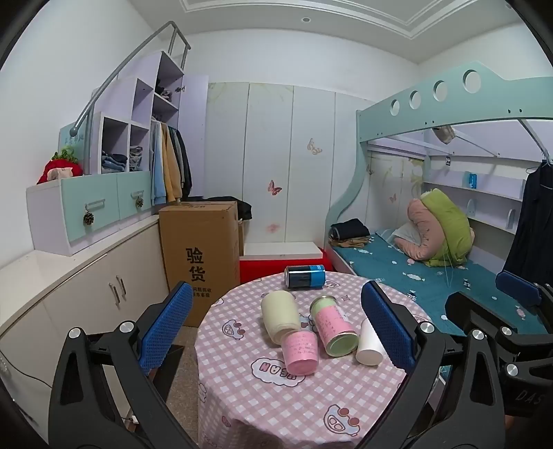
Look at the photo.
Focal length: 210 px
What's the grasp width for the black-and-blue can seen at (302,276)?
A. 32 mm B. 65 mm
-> B. 65 mm
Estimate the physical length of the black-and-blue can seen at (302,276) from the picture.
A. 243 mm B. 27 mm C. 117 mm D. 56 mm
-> C. 117 mm
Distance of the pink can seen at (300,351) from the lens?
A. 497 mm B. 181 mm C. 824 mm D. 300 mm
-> D. 300 mm
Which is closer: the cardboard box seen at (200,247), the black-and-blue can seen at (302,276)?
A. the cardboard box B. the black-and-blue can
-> B. the black-and-blue can
